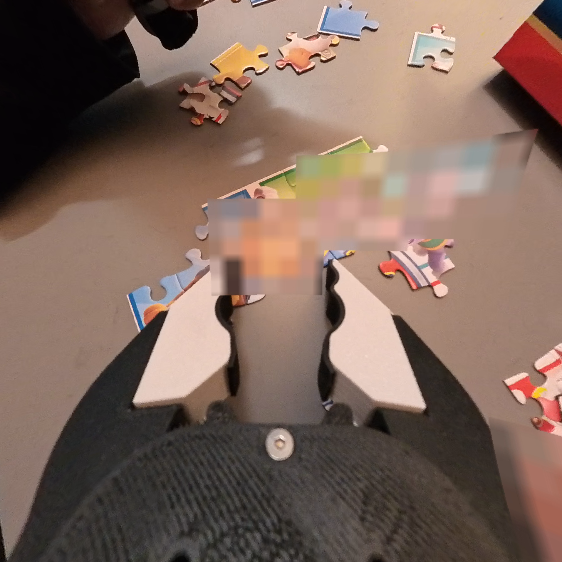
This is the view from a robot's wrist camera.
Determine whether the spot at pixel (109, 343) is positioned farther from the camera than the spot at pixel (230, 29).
No.

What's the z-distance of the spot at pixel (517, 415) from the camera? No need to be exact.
Approximately 5 inches.

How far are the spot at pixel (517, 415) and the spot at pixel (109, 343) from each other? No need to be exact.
Approximately 9 inches.

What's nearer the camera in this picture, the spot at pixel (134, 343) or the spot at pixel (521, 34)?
The spot at pixel (134, 343).

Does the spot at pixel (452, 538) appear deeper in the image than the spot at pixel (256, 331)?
No.

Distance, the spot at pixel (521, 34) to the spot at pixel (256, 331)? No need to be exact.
Approximately 11 inches.

